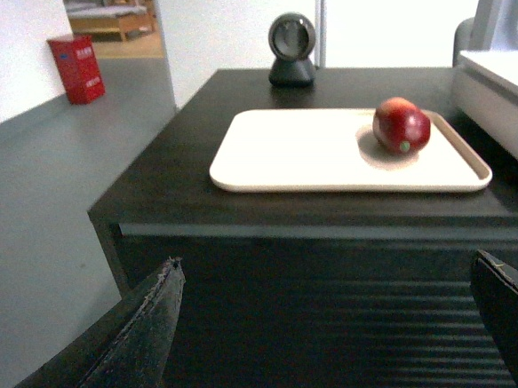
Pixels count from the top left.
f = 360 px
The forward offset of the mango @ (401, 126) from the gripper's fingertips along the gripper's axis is 312 mm.
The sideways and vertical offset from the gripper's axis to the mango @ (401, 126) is 118 mm to the right and 84 mm down.
